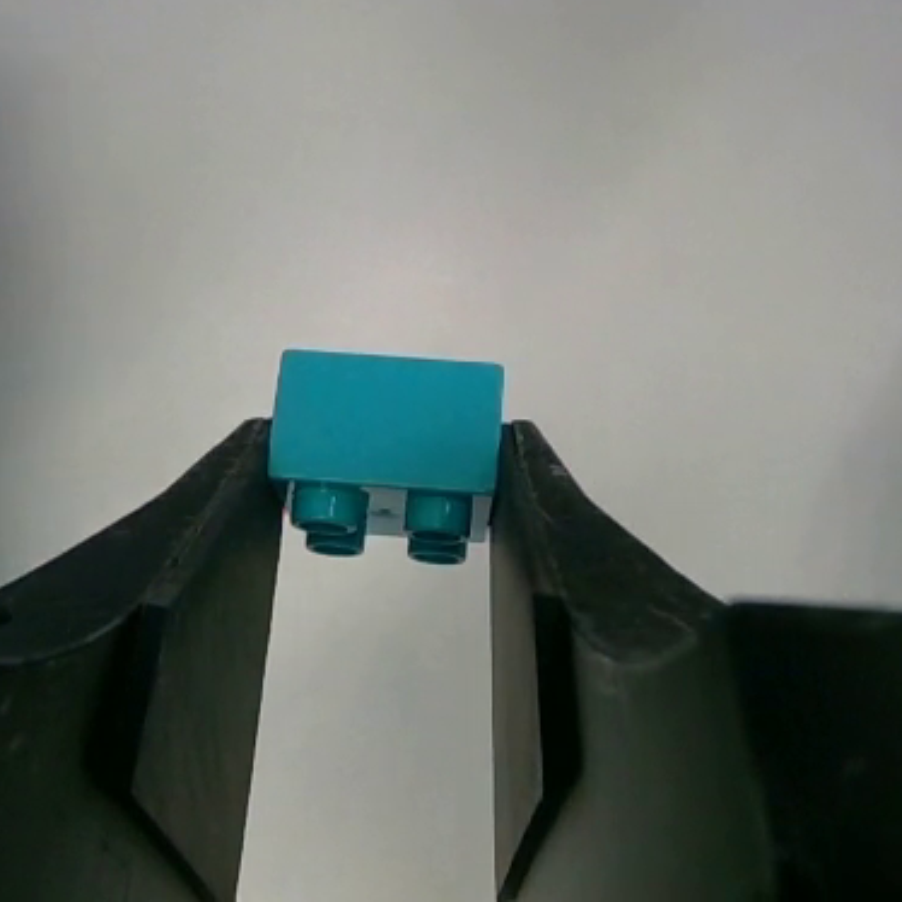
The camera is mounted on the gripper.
will need to grip the teal lego @ <382, 449>, how wide is it
I need it in centimetres. Round it.

3 centimeters

